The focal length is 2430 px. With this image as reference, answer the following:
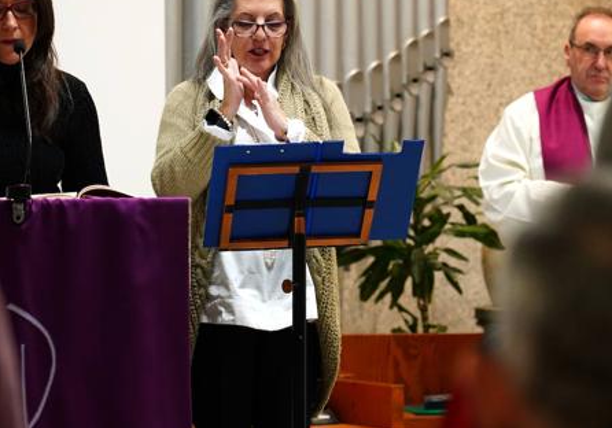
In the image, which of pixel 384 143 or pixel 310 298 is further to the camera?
pixel 384 143

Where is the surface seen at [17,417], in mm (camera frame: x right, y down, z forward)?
(-198, 140, 1666)

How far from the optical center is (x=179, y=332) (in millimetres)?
4613

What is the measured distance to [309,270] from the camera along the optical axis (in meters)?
5.86

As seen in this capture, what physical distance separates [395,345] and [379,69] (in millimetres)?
1297

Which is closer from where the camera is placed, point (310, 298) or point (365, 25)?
point (310, 298)

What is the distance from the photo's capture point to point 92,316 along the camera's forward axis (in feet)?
14.9

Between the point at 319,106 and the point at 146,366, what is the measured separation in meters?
1.59

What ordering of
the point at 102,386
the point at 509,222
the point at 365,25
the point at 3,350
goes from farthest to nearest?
the point at 365,25 → the point at 509,222 → the point at 102,386 → the point at 3,350

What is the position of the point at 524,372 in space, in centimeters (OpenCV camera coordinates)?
(11, 8, 128)

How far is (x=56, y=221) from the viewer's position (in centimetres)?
456

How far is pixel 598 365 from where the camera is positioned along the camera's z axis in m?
1.22

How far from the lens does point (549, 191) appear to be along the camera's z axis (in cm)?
711

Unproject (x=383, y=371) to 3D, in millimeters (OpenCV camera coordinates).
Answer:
(265, 537, 8305)

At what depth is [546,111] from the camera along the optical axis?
7479 mm

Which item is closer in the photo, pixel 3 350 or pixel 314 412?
pixel 3 350

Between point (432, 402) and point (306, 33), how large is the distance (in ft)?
5.25

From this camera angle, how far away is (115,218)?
15.1ft

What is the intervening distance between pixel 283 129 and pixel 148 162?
5.50ft

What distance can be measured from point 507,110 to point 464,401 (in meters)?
5.91

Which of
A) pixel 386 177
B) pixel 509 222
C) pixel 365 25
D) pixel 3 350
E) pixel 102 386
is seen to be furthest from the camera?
pixel 365 25

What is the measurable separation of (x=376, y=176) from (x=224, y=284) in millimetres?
507

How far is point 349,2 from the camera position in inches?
356
